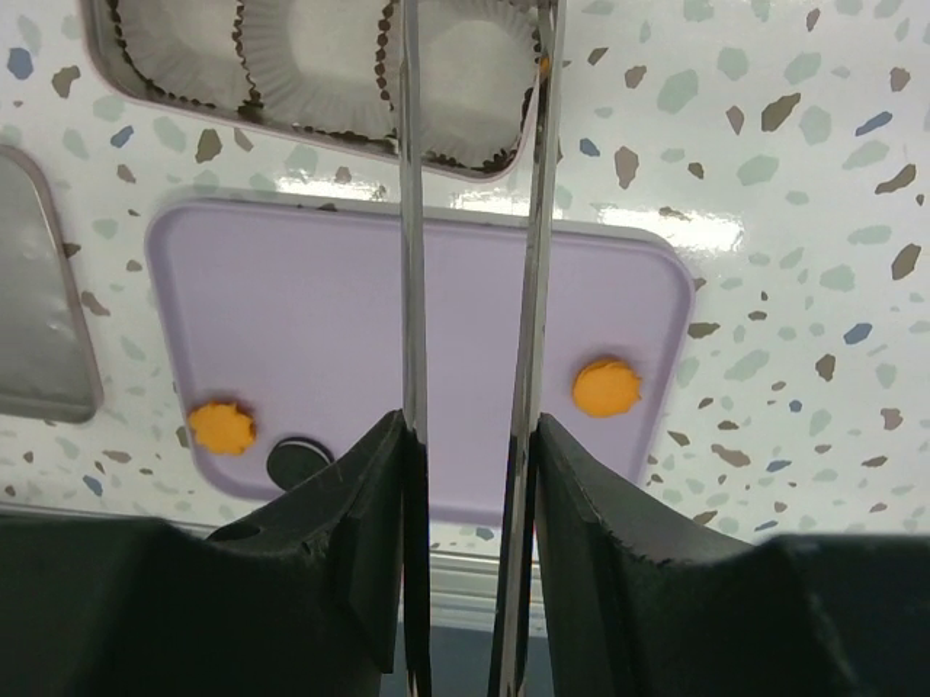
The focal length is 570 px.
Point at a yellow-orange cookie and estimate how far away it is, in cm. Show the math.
Location: (605, 391)
Edges: (573, 388), (638, 388)
Apparent size = 638 − 573 = 65 px
True size ≈ 3.8 cm
Distance = focal length × true size / apparent size = 570 × 3.8 / 65 = 33.3 cm
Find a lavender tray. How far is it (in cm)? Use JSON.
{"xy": [279, 298], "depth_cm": 33.9}
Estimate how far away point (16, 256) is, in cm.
33.8
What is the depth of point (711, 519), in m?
0.41
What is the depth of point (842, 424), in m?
0.36
